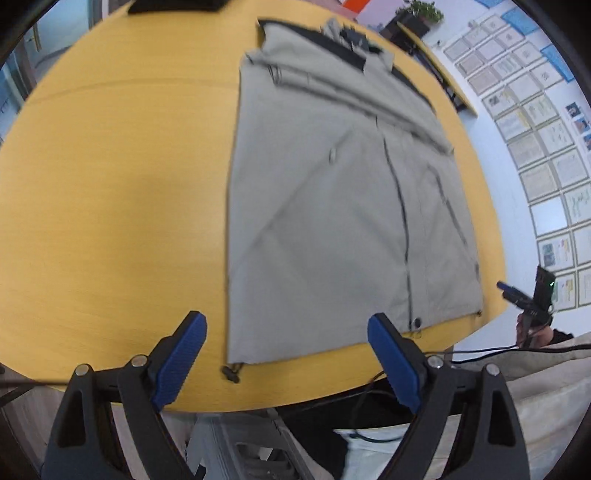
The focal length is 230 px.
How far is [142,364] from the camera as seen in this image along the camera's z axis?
0.065m

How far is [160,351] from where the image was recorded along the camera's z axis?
0.246 feet

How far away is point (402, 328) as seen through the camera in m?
0.295

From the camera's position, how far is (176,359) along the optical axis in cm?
7.7

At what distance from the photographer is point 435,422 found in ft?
0.134

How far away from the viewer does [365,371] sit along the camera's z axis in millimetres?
268

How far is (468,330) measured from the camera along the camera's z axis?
39.1 centimetres

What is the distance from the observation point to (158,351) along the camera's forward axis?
0.245 feet

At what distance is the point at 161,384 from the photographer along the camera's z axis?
2.48 inches
